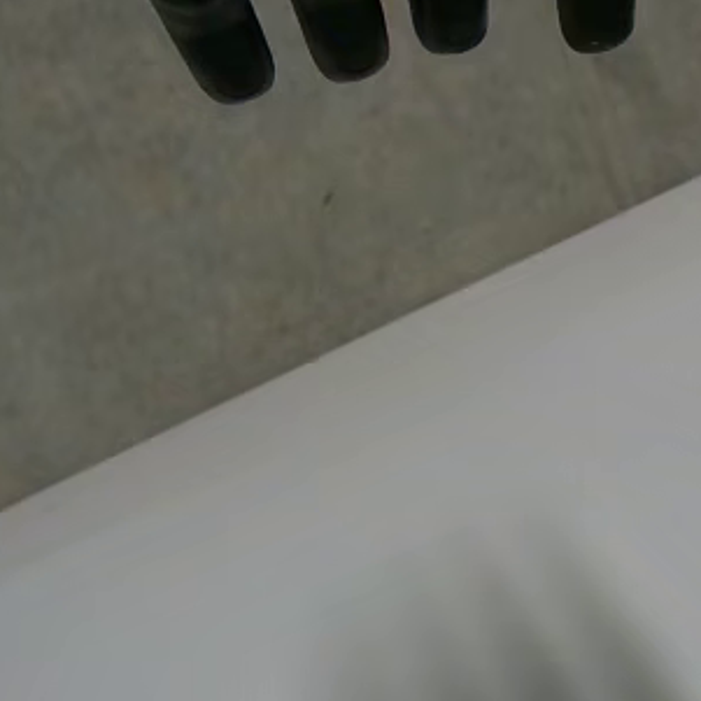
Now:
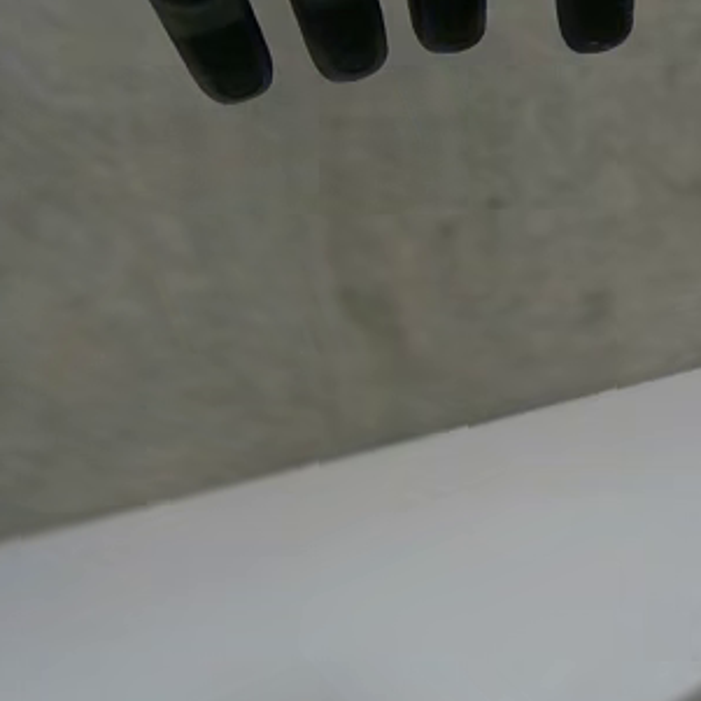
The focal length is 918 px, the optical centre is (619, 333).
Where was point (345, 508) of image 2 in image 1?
[661, 241]
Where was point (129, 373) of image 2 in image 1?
[433, 166]
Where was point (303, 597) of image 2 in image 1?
[677, 300]
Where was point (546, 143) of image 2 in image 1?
out of view
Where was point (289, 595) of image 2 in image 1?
[662, 302]
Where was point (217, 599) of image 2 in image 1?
[598, 320]
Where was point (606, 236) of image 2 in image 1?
out of view
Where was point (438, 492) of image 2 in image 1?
out of view
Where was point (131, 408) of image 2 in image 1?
[442, 198]
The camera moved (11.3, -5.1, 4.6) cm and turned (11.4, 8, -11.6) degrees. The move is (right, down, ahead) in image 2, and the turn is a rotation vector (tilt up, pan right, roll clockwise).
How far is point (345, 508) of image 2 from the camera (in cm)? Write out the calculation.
Match in image 1: (661, 241)
Lens distortion: small
With the camera's turn undone = (661, 241) rotated by (-11.4, -8, 11.6) degrees = (532, 421)
Parallax in x = 532 - 345 = 187 px
Pixels from centre = 532 - 619 = -87 px
Depth = (focal length * move right - pixels from centre * move ahead) / parallax = (918 * 11.3 - (-87) * 4.6) / 187 = (10373.4 - (-400.2)) / 187 = 10773.6 / 187 = 57.6 cm
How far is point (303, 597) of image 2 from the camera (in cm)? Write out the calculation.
Match in image 1: (677, 300)
Lens distortion: small
With the camera's turn undone = (677, 300) rotated by (-11.4, -8, 11.6) degrees = (536, 483)
Parallax in x = 536 - 303 = 233 px
Pixels from centre = 536 - 619 = -83 px
Depth = (focal length * move right - pixels from centre * move ahead) / parallax = (918 * 11.3 - (-83) * 4.6) / 233 = (10373.4 - (-381.8)) / 233 = 10755.2 / 233 = 46.2 cm
